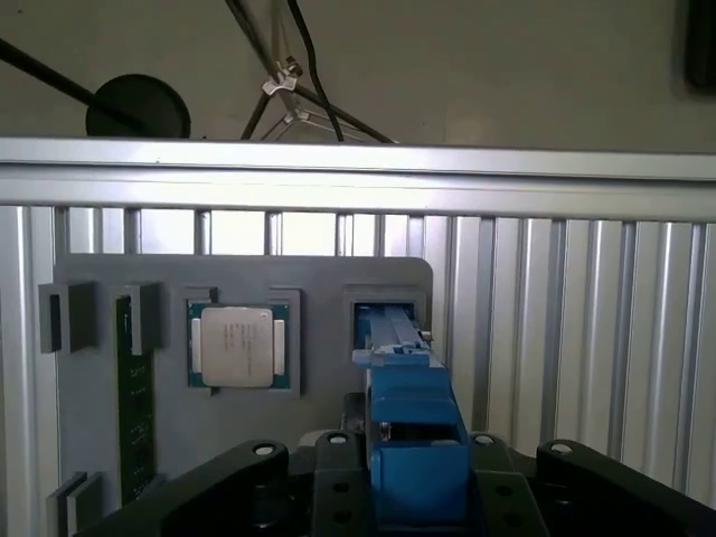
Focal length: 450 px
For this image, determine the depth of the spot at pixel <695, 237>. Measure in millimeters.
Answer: 251 mm.
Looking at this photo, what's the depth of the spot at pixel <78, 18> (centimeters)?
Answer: 101.9 cm.
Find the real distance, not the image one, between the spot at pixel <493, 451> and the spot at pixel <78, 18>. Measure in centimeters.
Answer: 130.4 cm.
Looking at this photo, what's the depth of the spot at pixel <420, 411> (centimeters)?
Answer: 11.1 cm.
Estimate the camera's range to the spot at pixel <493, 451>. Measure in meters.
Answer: 0.111 m.
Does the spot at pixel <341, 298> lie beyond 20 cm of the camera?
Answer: Yep.
